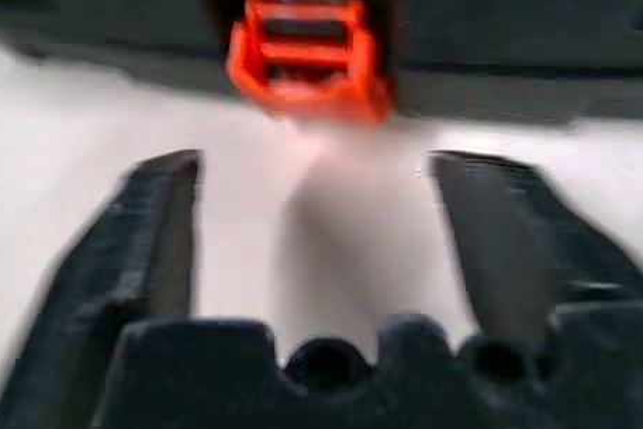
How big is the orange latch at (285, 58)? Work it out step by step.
Actual size ~ 3.1 cm
Edges: (228, 57), (379, 61)
Size in the image = sqrt((379 - 228)**2 + (61 - 57)**2) = 151 px
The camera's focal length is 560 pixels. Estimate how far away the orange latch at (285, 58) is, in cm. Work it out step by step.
Depth = focal length * actual size / size in the image = 560 * 3.1 / 151 = 11.5 cm
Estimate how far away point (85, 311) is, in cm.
6.3
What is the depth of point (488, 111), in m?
0.127
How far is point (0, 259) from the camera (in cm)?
13.7
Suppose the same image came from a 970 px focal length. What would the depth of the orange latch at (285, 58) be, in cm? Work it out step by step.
Depth = focal length * actual size / size in the image = 970 * 3.1 / 151 = 19.9 cm
